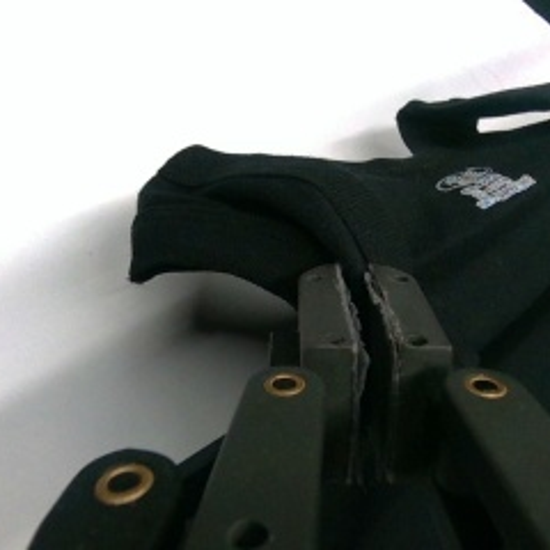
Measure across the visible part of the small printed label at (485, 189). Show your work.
Actual size ≈ 3.5 cm
Opposite edges: (436, 189), (528, 189)
Apparent size = 528 − 436 = 92 px
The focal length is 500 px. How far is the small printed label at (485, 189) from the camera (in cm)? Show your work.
Distance from the camera = focal length × actual size / apparent size = 500 × 3.5 / 92 = 19.0 cm
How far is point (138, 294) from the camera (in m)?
0.178
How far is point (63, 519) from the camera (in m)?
0.050
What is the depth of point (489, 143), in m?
0.213
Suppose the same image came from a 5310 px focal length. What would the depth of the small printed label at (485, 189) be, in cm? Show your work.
Distance from the camera = focal length × actual size / apparent size = 5310 × 3.5 / 92 = 202.0 cm
